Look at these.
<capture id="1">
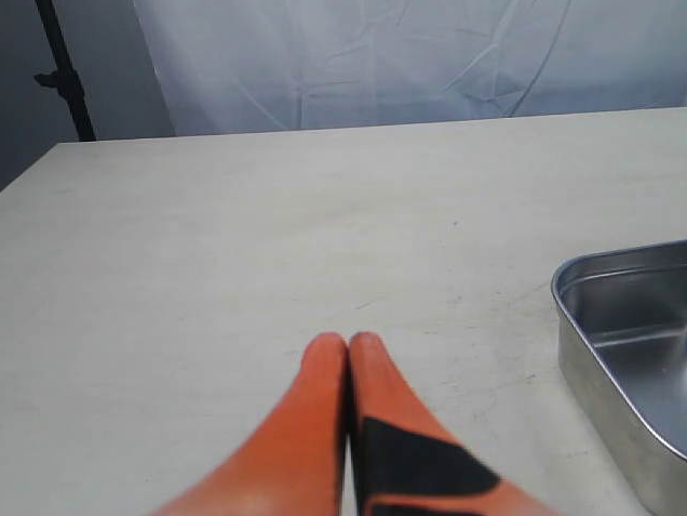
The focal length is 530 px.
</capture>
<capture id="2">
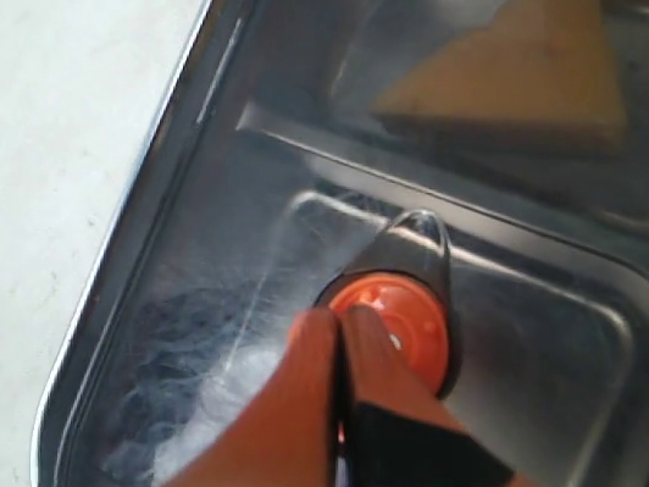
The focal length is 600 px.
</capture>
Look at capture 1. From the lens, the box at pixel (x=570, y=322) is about 11.1 inches away.
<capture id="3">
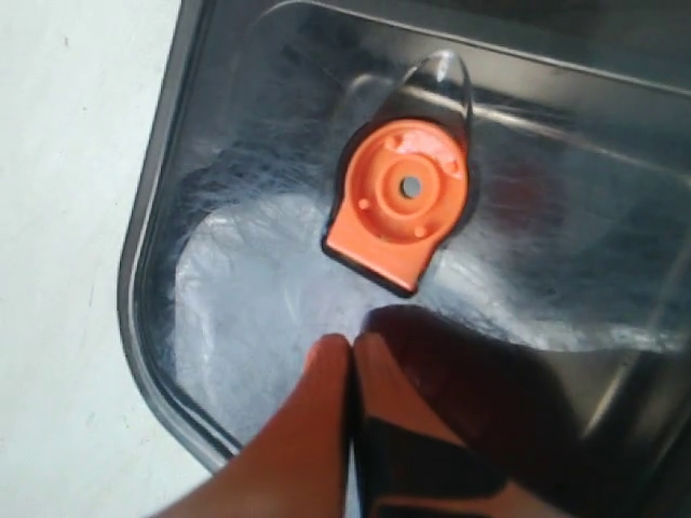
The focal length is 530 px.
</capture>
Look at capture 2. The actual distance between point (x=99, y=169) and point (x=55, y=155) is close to 1.0 inches.
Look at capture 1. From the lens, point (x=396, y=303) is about 15.5 inches away.
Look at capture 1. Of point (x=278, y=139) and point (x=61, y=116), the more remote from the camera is point (x=61, y=116).
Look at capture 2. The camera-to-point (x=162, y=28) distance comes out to 9.4 inches.
